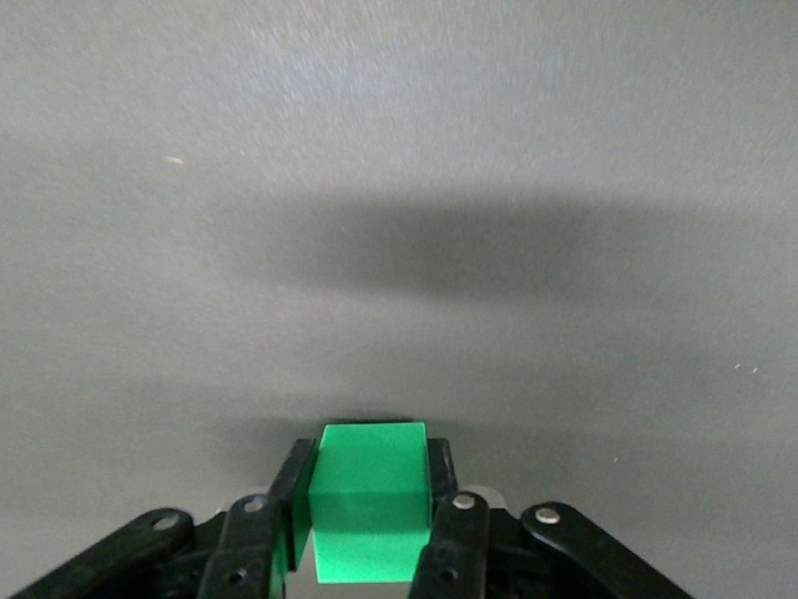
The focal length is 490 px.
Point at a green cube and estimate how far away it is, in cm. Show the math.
Location: (369, 486)
Edge pixels: (311, 504), (429, 502)
Apparent size = √((429 - 311)² + (504 - 502)²) = 118 px
Actual size ≈ 3.2 cm
Depth = focal length × actual size / apparent size = 490 × 3.2 / 118 = 13.3 cm
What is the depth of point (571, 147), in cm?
13.8
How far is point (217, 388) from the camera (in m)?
0.165
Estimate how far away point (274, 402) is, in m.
0.165
